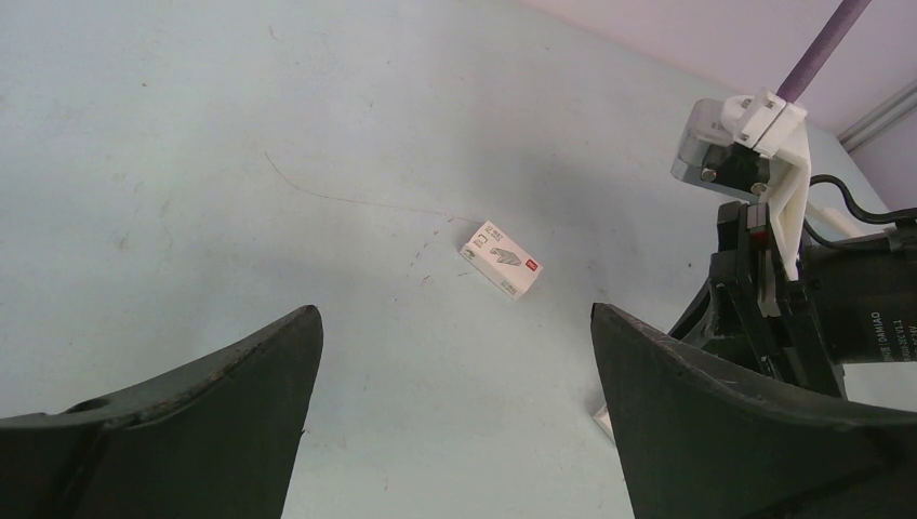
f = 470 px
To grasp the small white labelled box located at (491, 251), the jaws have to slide right.
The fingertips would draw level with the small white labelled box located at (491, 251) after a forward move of 13.4 cm.
